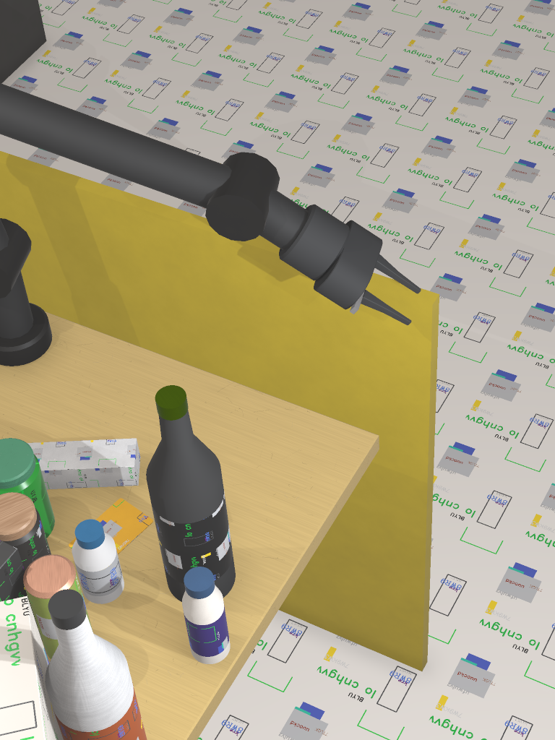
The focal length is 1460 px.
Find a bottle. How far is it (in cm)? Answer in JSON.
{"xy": [205, 616], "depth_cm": 146.9}
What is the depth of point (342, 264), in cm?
159.8
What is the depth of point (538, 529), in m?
2.51
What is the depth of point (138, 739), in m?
1.38
